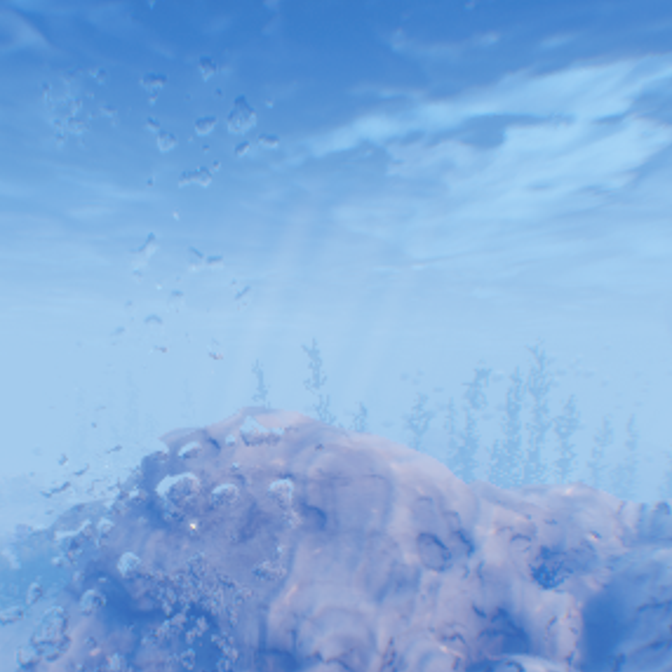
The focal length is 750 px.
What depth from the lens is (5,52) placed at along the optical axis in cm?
1561

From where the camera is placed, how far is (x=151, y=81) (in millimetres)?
17263

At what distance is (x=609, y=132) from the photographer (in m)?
21.7

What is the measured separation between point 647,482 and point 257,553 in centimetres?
3803

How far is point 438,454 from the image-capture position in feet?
139

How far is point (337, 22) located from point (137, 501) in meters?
9.47

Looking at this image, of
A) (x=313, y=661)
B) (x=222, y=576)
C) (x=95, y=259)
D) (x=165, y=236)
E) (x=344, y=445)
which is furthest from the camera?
(x=95, y=259)

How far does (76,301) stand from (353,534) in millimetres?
43987

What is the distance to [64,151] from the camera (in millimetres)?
21413

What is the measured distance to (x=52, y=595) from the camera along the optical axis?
17077 mm

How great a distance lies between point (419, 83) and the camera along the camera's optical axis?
1812 centimetres

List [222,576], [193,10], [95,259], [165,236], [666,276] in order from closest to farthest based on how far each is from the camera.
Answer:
[222,576], [193,10], [165,236], [95,259], [666,276]

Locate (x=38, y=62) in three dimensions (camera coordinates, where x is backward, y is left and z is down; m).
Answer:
(-16.10, 6.25, -5.53)

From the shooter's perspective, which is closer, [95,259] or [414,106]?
[414,106]

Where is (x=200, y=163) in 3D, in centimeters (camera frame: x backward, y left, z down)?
(-2286, 410, -484)

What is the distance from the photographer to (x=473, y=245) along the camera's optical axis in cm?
3505

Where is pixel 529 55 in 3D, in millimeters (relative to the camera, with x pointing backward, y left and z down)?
(-17068, -3601, -5299)

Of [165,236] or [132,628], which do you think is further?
[165,236]

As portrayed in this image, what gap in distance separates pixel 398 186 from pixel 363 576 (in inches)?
661

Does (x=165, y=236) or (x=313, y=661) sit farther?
(x=165, y=236)

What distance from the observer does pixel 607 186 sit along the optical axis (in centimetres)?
2660

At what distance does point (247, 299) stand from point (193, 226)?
20.4 meters

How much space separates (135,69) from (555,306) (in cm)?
4330
